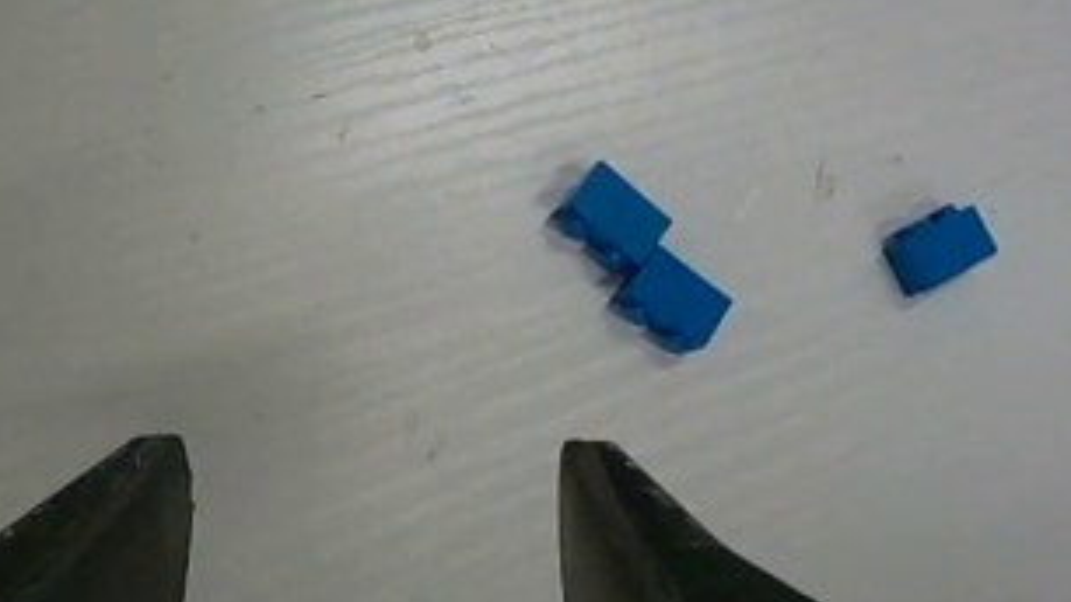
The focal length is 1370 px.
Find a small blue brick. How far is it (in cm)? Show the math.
Position in the image: (939, 246)
Endpoints: (892, 271), (986, 224)
Size in pixels = √((986 − 892)² + (271 − 224)²) = 105 px
Actual size ≈ 1.8 cm
Depth = focal length × actual size / size in pixels = 1370 × 1.8 / 105 = 23.5 cm
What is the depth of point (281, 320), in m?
0.210
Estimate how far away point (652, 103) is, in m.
0.232
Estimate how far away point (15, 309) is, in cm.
20.0
